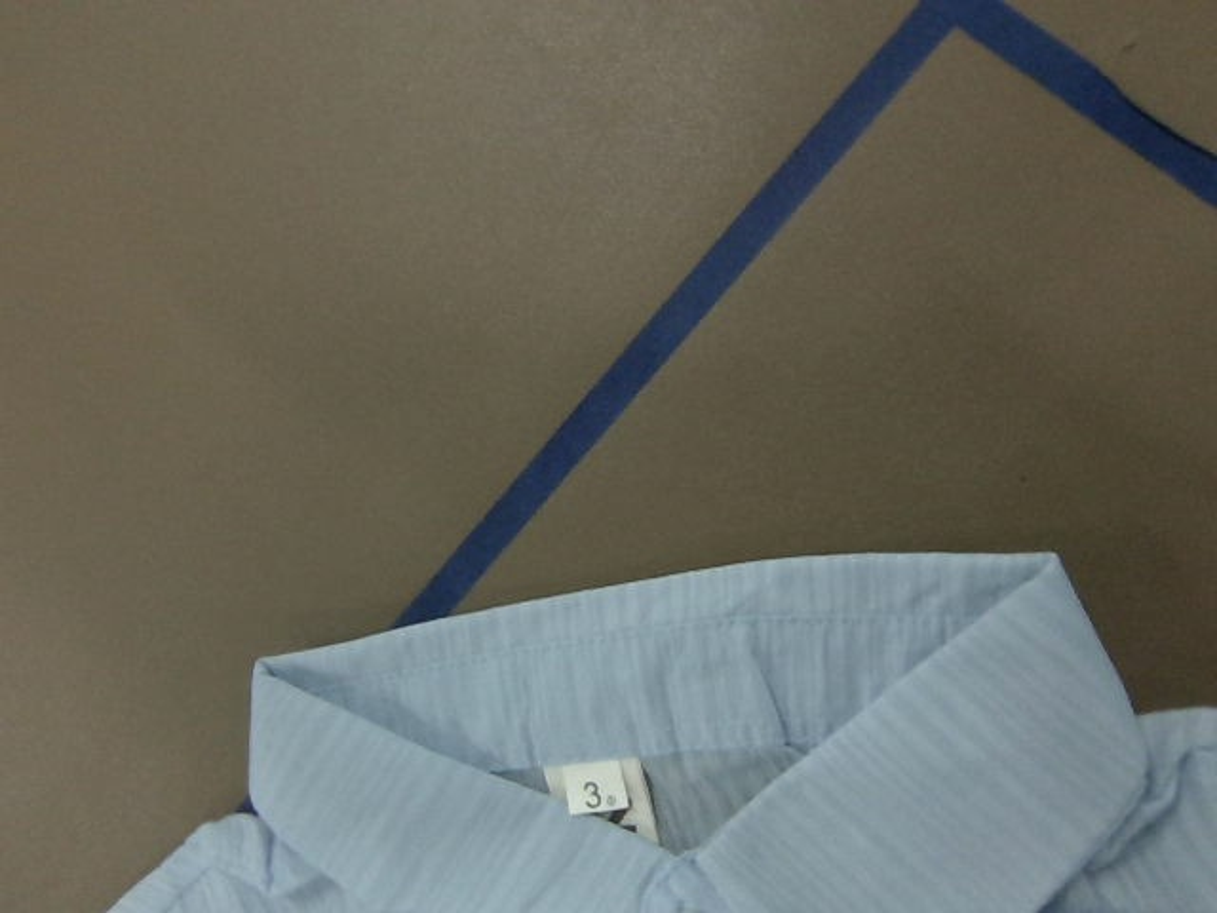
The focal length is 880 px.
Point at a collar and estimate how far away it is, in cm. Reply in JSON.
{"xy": [944, 685], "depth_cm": 19.1}
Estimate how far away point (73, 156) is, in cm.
27.3
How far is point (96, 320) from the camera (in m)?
0.27
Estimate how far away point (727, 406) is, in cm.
21.3
